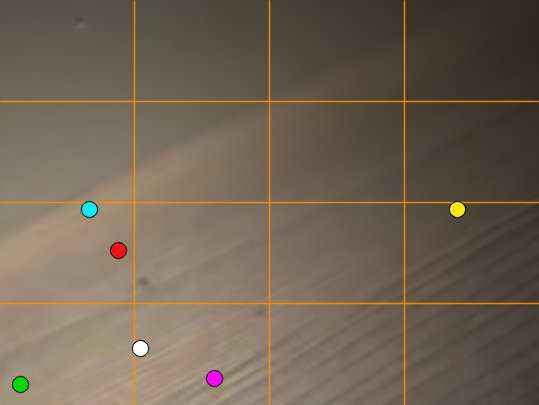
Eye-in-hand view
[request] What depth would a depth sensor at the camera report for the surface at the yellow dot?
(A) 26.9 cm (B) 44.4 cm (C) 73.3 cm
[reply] (B)
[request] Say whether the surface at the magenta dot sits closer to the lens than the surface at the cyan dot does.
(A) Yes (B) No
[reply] (A)
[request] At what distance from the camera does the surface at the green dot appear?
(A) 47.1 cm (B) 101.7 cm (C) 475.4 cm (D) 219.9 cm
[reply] (A)
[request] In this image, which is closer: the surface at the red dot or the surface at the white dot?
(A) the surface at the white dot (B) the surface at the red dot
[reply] (A)
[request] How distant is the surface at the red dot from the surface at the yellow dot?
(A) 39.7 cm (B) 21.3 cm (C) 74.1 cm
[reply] (B)
